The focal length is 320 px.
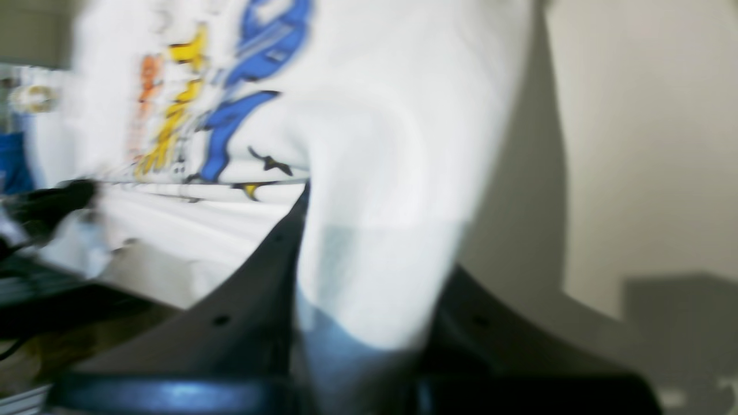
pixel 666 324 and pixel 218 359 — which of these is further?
pixel 666 324

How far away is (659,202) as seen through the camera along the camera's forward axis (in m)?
0.110

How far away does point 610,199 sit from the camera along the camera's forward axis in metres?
0.118

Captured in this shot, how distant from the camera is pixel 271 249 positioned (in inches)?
3.37

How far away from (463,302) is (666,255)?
0.298 ft

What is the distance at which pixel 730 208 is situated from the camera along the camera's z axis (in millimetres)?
100

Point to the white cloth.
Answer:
[392,116]

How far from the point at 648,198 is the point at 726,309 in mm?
42

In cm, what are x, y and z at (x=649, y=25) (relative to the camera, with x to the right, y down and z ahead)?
(9.9, -6.4, 11.0)

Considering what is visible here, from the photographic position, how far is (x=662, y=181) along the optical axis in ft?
0.359

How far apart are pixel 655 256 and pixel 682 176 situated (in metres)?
0.029

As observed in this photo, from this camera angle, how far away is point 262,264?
0.080 meters

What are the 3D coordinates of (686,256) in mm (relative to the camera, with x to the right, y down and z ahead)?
(108, 17, 107)

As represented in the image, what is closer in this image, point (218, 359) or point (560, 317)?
point (218, 359)

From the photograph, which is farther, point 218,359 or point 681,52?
point 681,52

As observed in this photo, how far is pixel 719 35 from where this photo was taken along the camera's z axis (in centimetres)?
10.0

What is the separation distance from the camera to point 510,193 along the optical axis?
0.431 feet
